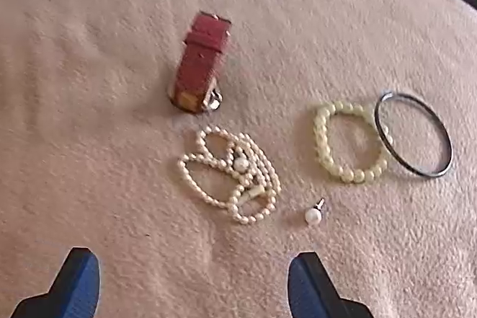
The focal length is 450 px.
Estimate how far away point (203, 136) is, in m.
0.254
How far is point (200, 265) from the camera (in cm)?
21.5
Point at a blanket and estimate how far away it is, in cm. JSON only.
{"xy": [116, 53], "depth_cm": 28.0}
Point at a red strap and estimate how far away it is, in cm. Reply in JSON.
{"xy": [199, 61], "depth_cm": 22.7}
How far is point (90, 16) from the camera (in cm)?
29.4
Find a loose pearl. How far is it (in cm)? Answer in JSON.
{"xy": [311, 214], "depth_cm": 23.5}
